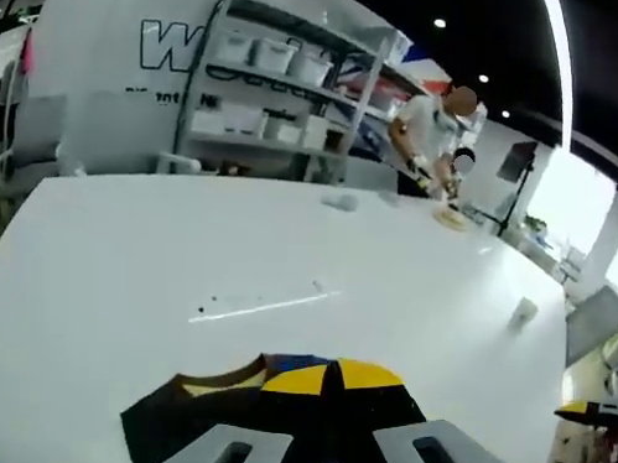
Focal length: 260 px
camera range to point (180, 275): 40.8 cm
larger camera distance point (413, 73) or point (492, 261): point (413, 73)
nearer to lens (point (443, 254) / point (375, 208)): point (443, 254)
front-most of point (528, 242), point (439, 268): point (439, 268)
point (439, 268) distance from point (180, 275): 70.7 cm
